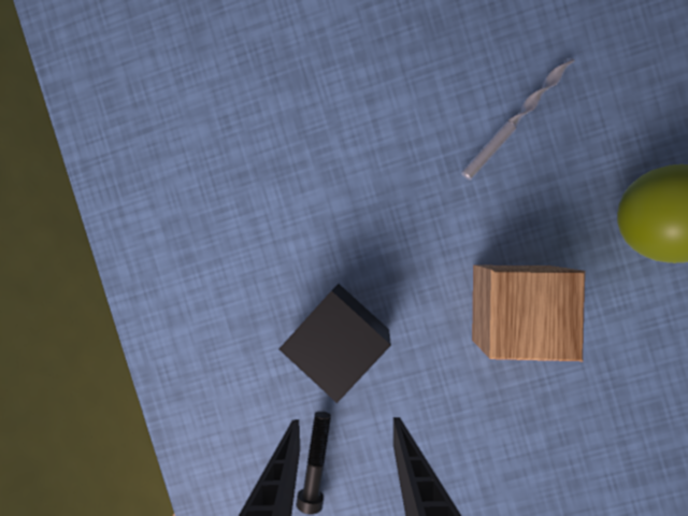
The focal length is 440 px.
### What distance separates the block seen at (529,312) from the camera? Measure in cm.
It's roughly 24.2 cm from the lens.

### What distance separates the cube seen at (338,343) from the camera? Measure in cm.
It's roughly 25.5 cm from the lens.

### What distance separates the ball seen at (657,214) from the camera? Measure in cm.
It's roughly 23.8 cm from the lens.

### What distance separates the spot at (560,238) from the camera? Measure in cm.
It's roughly 28.8 cm from the lens.

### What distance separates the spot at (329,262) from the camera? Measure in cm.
It's roughly 30.1 cm from the lens.

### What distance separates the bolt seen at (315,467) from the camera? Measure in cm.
It's roughly 29.1 cm from the lens.

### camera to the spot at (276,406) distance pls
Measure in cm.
It's about 30.7 cm away.

